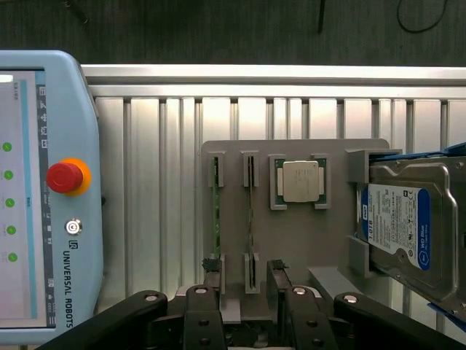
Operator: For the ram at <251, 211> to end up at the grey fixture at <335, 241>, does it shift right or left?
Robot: right
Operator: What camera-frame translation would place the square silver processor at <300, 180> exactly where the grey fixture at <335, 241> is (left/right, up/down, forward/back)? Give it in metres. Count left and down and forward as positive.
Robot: (-0.043, +0.068, +0.016)
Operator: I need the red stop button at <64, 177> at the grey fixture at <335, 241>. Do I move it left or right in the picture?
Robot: right
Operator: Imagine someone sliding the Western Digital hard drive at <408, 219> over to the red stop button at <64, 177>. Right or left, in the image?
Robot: left
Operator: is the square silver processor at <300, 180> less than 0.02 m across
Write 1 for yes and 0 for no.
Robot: 0
